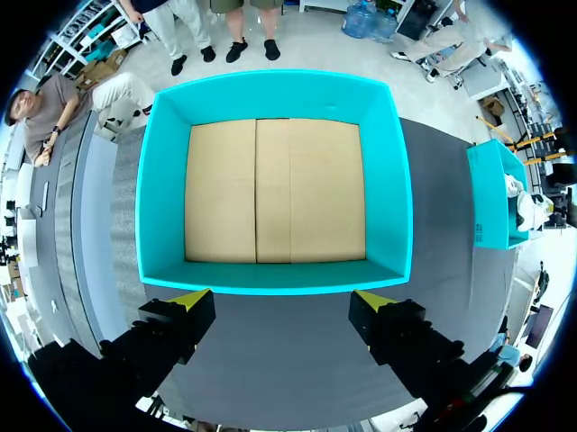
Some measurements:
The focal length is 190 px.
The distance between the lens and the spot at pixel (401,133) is 21.0 cm.
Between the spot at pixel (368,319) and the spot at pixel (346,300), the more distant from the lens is the spot at pixel (346,300).
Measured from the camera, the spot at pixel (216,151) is 33.7 cm away.
